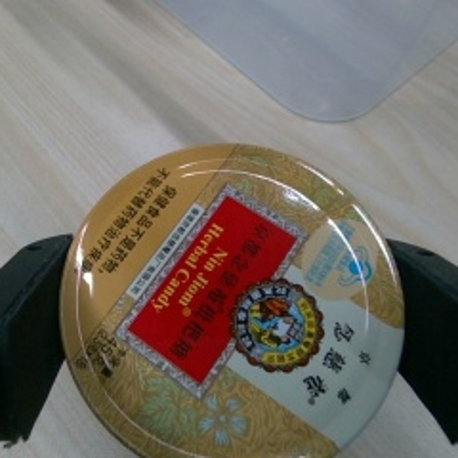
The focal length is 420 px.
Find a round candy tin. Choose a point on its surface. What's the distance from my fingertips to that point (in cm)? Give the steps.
Where the fingertips would meet: at (213, 252), depth: about 11.2 cm
Round candy tin: at (233, 300), depth: about 7.3 cm
Forward = object depth - fingertip depth = 7.3 - 11.2 = -3.9 cm
Right of the fingertips: about 0.1 cm
Down from the fingertips: about 0.6 cm
Straight-line distance = sqrt(forward^2 + right^2 + down^2) = sqrt((-3.9)^2 + 0.1^2 + 0.6^2) = 3.9 cm
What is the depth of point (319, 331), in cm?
7.1
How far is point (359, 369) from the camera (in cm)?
6.8
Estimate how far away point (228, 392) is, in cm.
6.8
